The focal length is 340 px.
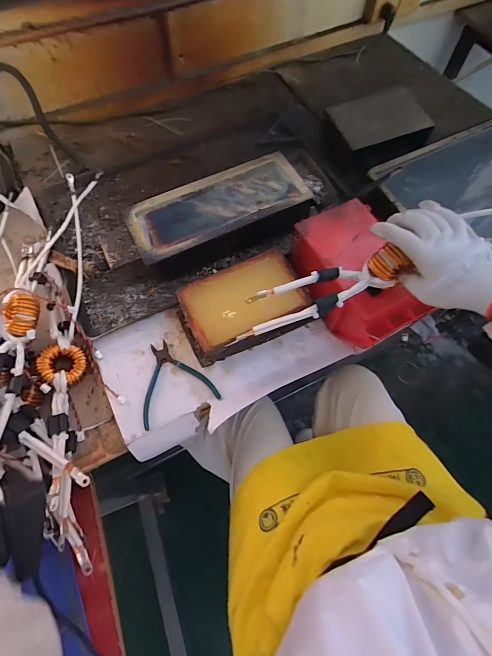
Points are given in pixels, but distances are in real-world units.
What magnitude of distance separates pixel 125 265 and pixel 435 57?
4.897ft

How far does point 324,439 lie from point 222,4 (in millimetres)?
1033

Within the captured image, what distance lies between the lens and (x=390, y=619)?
0.21m

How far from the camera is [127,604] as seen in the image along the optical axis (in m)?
1.02

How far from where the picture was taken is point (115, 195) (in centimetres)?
77.0

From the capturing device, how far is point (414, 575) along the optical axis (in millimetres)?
269

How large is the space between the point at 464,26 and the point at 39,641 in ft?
5.82

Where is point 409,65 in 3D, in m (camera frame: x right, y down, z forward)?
(0.479, -0.768, 0.955)

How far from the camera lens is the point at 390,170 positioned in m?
0.68

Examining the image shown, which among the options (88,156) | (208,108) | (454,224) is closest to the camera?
(454,224)

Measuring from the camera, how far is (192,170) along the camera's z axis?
2.540 feet

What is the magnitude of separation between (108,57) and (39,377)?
2.533ft

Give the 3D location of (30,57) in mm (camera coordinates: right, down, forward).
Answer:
(-474, -594, 734)

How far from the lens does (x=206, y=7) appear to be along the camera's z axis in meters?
0.80

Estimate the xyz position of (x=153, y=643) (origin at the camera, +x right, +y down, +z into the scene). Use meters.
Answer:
(-0.240, 0.813, 0.939)

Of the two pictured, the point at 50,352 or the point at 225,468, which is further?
the point at 225,468

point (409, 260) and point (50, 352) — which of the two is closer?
point (409, 260)

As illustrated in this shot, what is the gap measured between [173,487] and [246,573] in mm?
815

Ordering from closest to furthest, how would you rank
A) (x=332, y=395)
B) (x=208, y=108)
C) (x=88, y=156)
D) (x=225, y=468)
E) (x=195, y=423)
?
(x=195, y=423), (x=332, y=395), (x=225, y=468), (x=88, y=156), (x=208, y=108)

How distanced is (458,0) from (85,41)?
3.871ft

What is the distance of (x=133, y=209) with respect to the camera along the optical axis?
0.64 metres

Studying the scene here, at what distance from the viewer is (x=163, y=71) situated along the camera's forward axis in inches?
34.99

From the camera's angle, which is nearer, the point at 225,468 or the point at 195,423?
the point at 195,423
